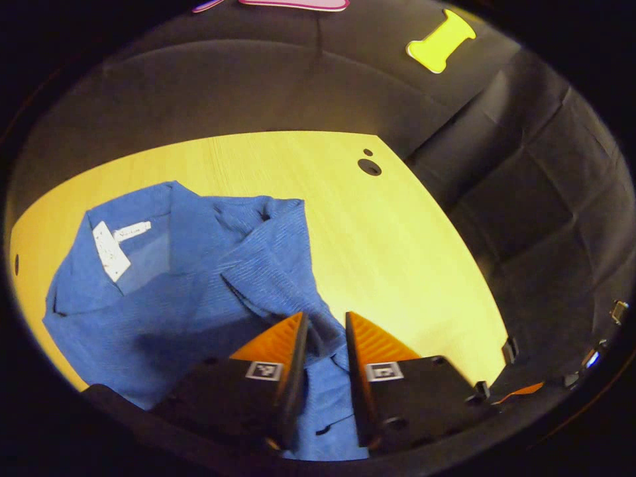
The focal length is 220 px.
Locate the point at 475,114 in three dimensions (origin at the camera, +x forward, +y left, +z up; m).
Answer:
(0.399, -0.475, 0.439)

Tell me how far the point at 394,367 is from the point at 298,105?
17.63 inches

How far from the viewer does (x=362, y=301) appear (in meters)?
0.256

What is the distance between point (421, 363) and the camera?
68 millimetres

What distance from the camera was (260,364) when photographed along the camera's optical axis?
0.073 meters

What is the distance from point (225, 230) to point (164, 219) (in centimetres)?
8.5

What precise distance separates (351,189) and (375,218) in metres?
0.071

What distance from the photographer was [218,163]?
293 millimetres

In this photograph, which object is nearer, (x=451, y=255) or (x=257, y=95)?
(x=257, y=95)

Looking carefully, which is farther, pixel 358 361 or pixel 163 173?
pixel 163 173

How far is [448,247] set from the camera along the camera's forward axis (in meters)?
0.375

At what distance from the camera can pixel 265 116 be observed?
33.4 centimetres

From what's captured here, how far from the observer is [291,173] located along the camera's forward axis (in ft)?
1.073

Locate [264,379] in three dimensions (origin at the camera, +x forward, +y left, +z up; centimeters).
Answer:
(6.3, 2.1, -6.2)

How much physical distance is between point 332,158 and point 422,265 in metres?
0.277

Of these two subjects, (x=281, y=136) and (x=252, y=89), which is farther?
(x=281, y=136)

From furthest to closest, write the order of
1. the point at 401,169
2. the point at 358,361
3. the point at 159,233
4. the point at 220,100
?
1. the point at 401,169
2. the point at 220,100
3. the point at 159,233
4. the point at 358,361

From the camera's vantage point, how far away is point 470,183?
625 millimetres

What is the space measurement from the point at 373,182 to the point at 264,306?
317mm

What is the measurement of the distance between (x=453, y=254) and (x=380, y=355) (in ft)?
1.247

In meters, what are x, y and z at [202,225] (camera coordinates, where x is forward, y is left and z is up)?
(0.223, 0.136, 0.018)

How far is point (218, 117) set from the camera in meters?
0.286

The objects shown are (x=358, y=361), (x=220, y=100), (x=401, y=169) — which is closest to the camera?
(x=358, y=361)
